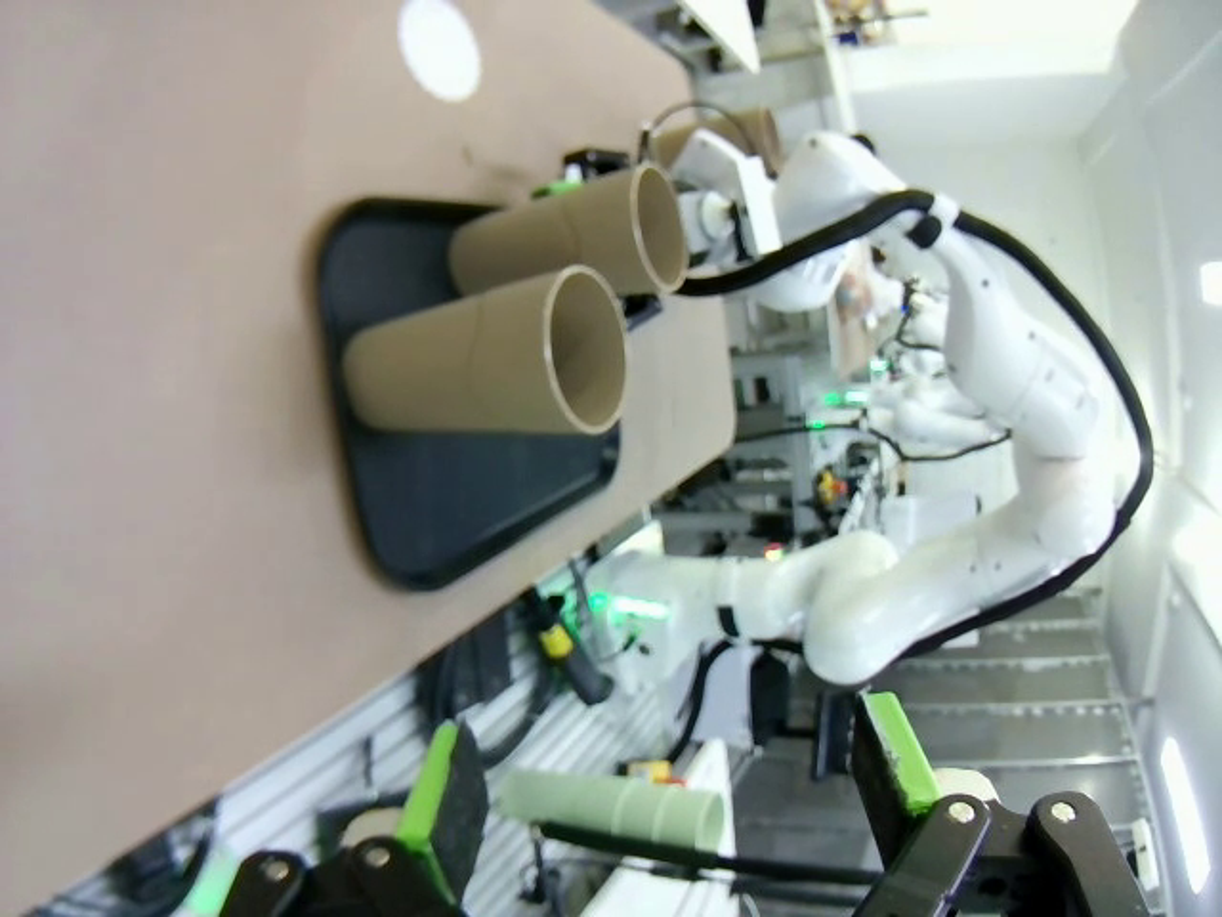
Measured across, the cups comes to 74 mm.
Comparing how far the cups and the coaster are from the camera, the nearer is the cups.
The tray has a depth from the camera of 521 mm.
